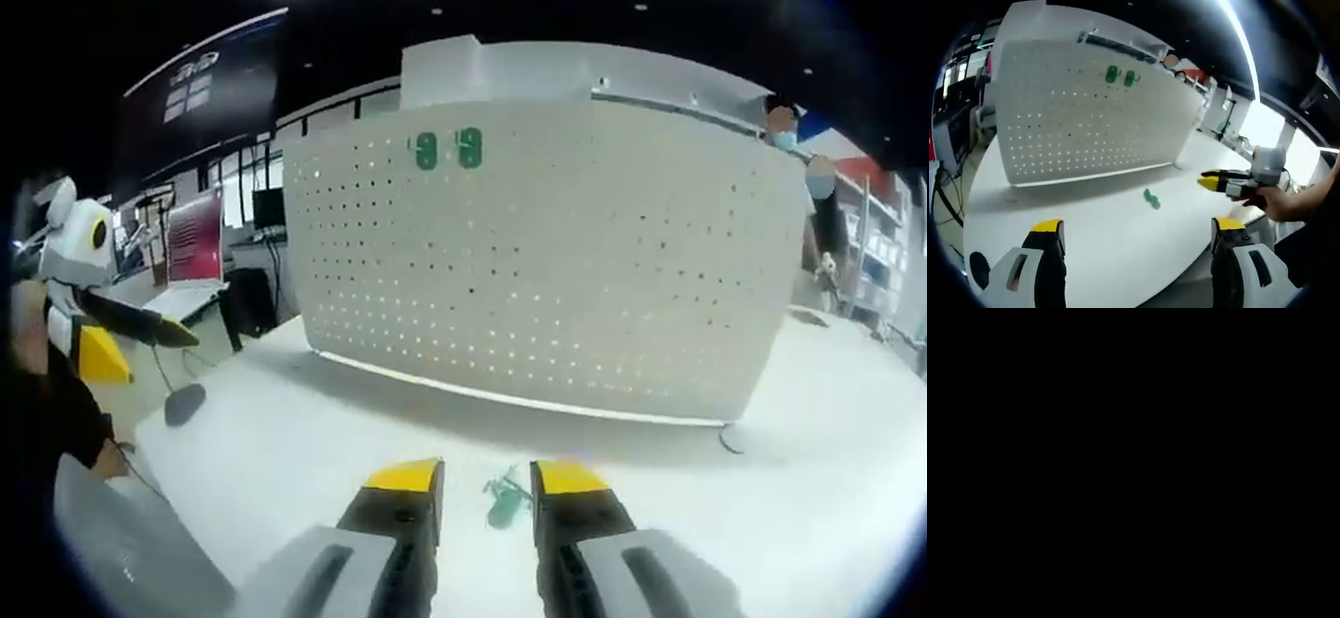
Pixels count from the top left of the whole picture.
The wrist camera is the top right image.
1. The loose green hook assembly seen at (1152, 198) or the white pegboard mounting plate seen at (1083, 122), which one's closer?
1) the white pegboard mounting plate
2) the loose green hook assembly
1)
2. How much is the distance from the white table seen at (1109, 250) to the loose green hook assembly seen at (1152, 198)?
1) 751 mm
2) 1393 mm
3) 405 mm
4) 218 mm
4)
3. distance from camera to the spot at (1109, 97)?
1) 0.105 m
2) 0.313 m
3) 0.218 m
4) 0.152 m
2)
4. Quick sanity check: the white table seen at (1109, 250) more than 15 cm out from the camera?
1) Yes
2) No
1)
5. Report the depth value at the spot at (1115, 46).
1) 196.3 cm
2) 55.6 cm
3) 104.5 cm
1)
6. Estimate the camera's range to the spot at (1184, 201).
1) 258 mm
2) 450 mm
2)
